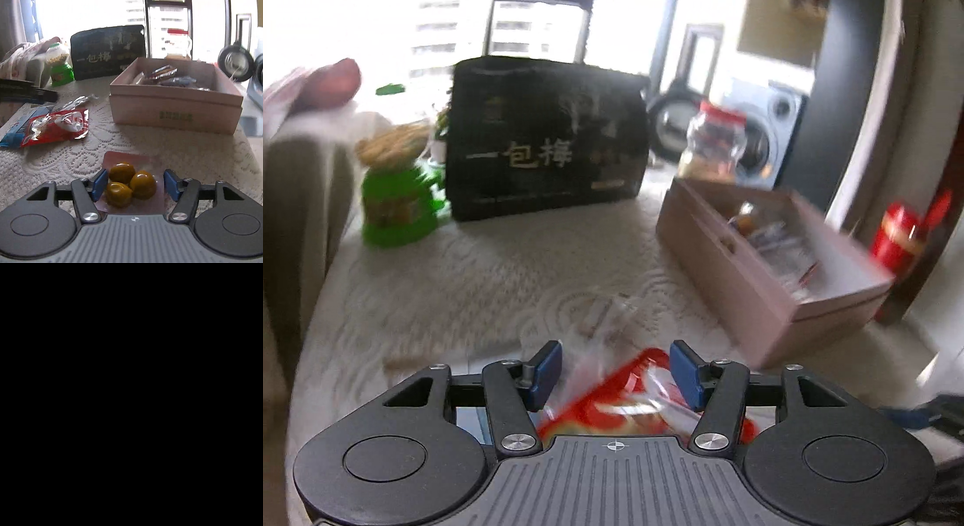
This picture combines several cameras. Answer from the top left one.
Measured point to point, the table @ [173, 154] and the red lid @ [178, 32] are 34.3 centimetres apart.
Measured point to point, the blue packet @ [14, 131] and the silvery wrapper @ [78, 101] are 16.2 centimetres apart.
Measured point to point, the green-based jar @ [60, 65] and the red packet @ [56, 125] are 31.2 centimetres apart.
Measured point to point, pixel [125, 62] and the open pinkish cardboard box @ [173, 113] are 29.9 centimetres apart.
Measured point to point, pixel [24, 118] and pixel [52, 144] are 13.3 centimetres apart.
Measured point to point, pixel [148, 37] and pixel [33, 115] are 239.4 centimetres apart.
